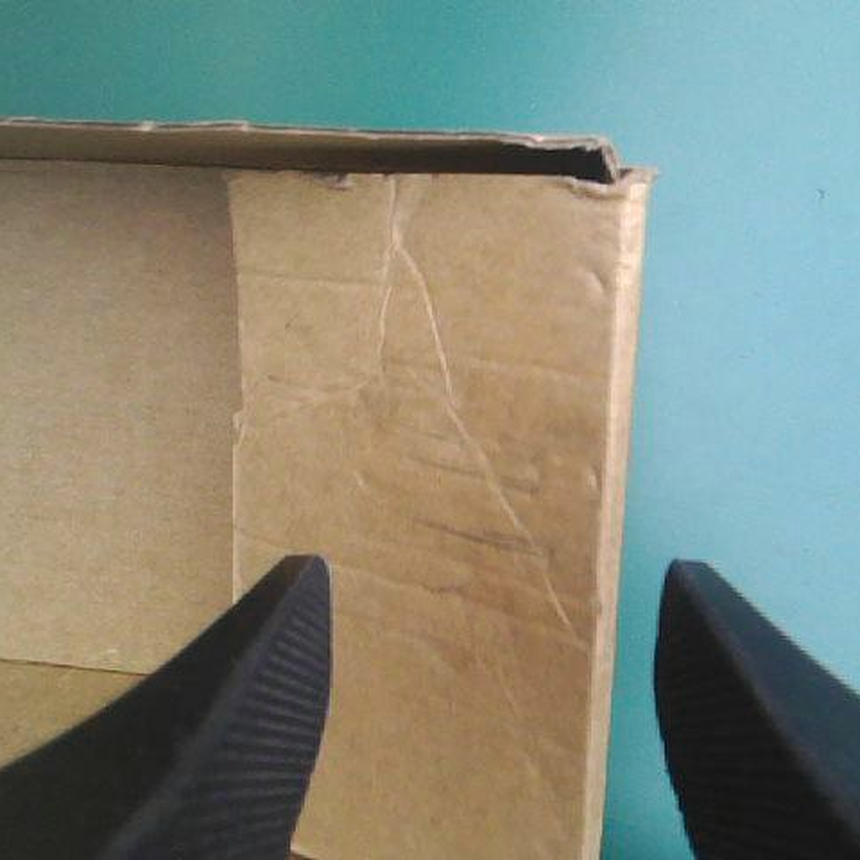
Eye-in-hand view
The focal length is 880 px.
The box at [224, 348] is positioned to the gripper's left.
The along-axis distance from the fingertips to the box at [224, 348] works out to 8in.
